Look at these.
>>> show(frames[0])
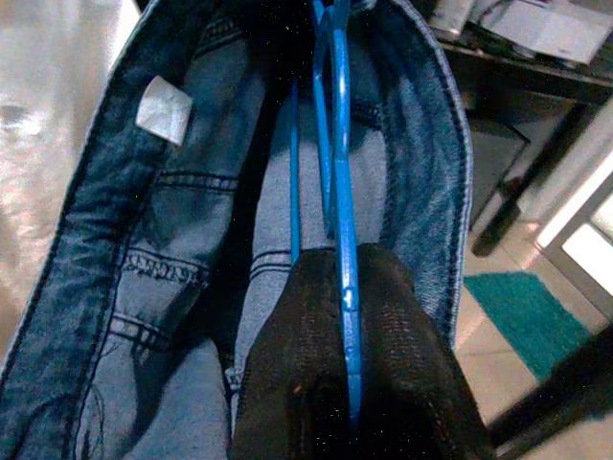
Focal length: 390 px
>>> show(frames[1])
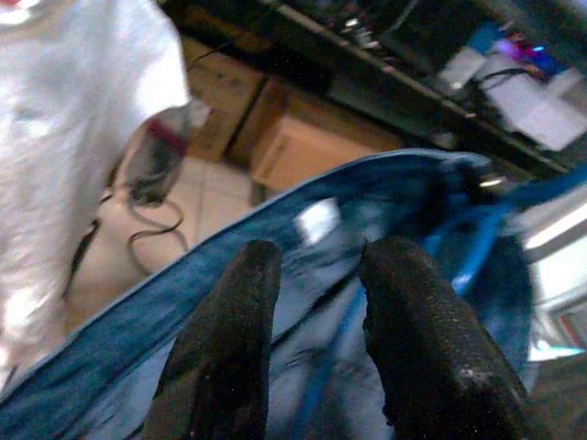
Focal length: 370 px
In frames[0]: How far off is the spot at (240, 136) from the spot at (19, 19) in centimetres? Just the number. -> 21.9
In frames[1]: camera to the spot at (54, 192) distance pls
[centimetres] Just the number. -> 37.9
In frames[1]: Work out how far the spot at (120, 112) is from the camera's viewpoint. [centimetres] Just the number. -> 34.5
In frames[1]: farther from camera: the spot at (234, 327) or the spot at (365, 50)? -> spot at (365, 50)
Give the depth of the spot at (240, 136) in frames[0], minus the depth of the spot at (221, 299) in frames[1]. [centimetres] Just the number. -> 11.2
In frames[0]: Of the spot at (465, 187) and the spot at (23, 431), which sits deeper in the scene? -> spot at (23, 431)
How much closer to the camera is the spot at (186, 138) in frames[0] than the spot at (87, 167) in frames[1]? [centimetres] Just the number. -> 20.4
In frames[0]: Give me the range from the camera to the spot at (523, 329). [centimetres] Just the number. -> 106.7
